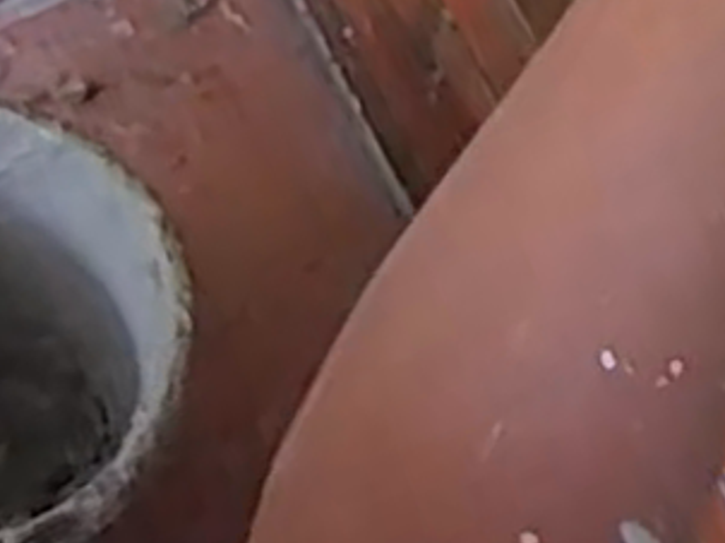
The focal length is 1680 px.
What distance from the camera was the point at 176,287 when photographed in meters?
0.83

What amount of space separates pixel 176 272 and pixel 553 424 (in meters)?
0.51

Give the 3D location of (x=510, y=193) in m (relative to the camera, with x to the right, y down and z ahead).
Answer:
(0.031, -0.016, 0.355)

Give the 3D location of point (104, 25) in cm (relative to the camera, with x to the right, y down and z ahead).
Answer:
(-18.4, -17.5, 118.5)

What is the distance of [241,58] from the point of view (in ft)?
3.83

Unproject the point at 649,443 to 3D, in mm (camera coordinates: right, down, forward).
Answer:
(56, 34, 339)

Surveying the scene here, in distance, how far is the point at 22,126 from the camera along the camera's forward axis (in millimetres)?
880

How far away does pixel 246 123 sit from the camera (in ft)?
3.77

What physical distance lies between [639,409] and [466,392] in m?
0.04

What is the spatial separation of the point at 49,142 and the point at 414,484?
0.56m

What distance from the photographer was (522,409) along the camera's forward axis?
13.38 inches

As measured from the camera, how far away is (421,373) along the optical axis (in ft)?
1.18

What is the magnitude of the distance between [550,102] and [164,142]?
77.3 centimetres

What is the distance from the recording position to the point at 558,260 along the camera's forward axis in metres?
0.34

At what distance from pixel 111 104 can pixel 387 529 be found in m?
0.84

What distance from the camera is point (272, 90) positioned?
1.15 meters

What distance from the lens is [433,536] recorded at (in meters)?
0.35

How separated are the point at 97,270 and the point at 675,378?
0.57 metres
